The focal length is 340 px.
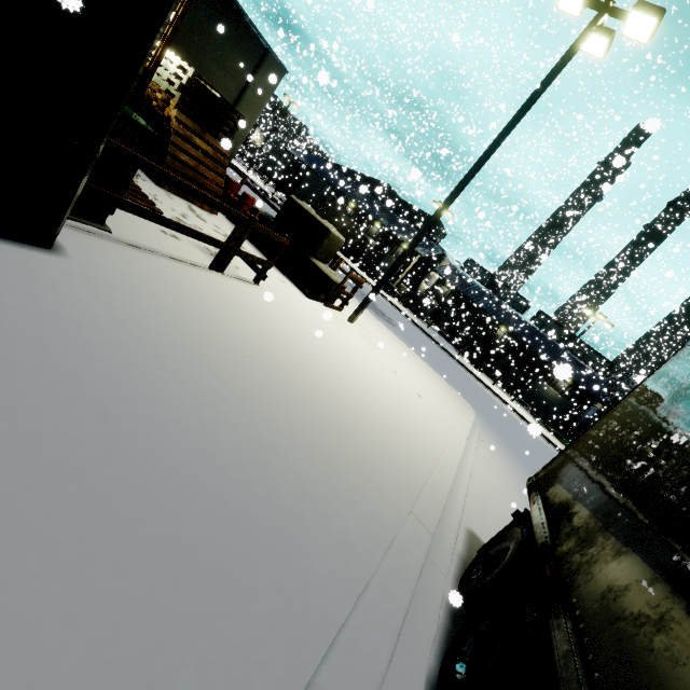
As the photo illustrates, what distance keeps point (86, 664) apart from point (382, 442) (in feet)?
12.8

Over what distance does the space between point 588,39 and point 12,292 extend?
43.8 feet

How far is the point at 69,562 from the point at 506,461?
1152 cm

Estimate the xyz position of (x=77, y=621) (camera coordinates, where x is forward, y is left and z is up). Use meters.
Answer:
(1.45, 1.13, -1.16)

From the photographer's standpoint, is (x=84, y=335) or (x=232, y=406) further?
(x=232, y=406)

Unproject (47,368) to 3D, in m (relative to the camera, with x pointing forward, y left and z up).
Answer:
(2.31, 1.99, -0.16)

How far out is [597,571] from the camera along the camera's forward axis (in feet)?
7.39

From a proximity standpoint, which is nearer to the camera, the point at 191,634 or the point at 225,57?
the point at 191,634

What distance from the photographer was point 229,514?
2336mm

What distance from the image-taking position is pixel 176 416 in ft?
8.96

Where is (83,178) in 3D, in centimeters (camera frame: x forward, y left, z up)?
(316, 239, 152)

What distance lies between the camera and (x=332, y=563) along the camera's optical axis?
2594 millimetres

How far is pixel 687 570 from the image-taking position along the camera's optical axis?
1.73 m

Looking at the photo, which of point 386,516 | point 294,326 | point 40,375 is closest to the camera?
point 40,375

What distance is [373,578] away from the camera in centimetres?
273

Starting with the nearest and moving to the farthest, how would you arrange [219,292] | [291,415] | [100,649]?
[100,649], [291,415], [219,292]

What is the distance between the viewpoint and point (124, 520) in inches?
74.1

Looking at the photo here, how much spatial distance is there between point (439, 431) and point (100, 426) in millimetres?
6489

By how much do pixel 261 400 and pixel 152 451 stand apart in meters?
1.45

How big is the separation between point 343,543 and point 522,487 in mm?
8642

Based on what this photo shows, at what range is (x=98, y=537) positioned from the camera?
1.74 metres

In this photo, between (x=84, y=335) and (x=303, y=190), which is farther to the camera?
(x=303, y=190)

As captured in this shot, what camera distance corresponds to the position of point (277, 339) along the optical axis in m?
5.46
